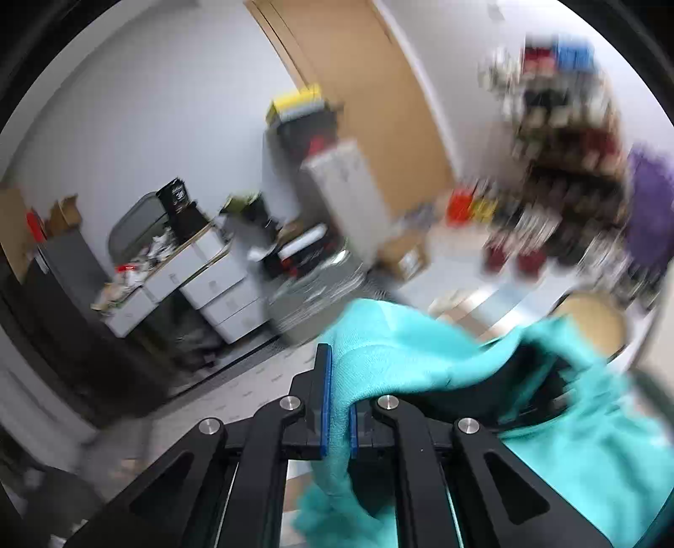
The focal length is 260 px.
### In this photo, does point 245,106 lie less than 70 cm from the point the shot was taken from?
No.

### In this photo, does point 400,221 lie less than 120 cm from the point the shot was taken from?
No.

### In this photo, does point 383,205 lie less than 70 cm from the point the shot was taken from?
No.

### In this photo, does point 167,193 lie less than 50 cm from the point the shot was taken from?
No.

